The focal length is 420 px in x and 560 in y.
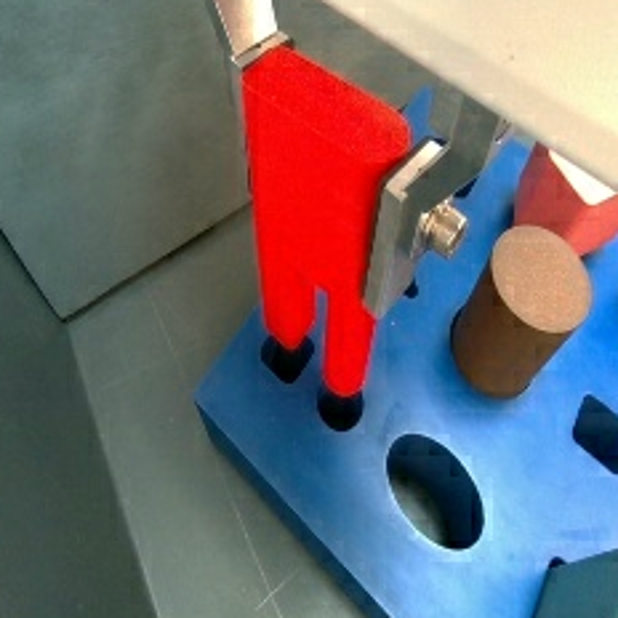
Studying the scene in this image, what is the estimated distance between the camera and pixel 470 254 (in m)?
0.240

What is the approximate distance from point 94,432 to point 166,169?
13.6 centimetres

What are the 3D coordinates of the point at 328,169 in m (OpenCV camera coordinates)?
(0.006, -0.029, 0.117)

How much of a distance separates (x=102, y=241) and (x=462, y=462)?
0.773ft

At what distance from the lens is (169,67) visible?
27.1 cm

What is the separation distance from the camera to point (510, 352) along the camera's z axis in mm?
179

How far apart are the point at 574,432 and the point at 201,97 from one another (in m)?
0.274

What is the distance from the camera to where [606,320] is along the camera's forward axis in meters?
0.226

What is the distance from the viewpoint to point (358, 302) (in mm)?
142

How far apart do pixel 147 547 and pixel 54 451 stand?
0.061 meters

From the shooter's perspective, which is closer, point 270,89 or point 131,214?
point 270,89

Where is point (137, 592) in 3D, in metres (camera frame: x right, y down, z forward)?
(-0.086, 0.106, 0.203)

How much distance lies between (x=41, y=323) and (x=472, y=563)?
25.0cm

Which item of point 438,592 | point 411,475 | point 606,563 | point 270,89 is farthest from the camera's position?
point 411,475

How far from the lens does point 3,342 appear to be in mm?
203

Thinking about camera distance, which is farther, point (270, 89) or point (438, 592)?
point (438, 592)

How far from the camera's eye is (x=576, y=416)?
0.221 metres

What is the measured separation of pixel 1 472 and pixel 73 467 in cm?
4.5

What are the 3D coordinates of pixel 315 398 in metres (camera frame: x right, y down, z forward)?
(0.003, 0.033, 0.203)

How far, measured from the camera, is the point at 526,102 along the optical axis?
0.214 feet

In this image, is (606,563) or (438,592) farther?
(438,592)

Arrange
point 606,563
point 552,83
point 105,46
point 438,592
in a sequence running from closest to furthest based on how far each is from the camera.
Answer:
point 552,83 → point 606,563 → point 438,592 → point 105,46

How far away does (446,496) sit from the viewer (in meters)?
0.217
